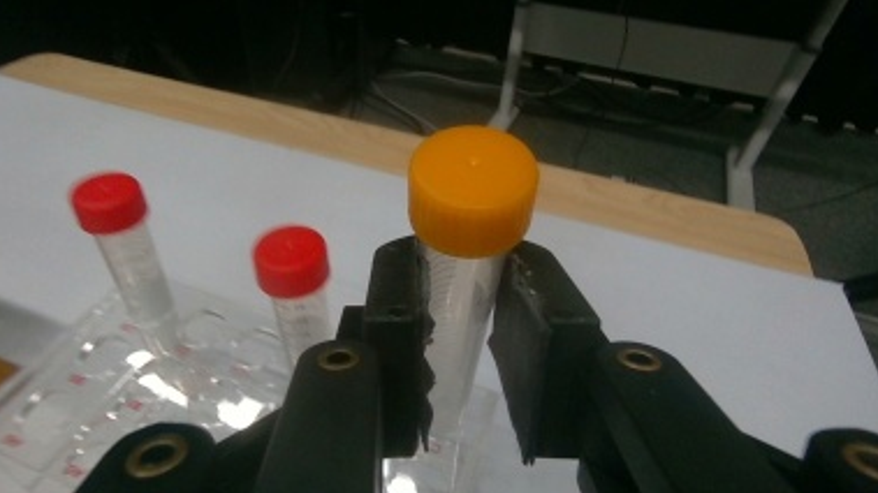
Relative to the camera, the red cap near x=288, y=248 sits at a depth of 14 centimetres.
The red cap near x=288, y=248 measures 2 centimetres across.
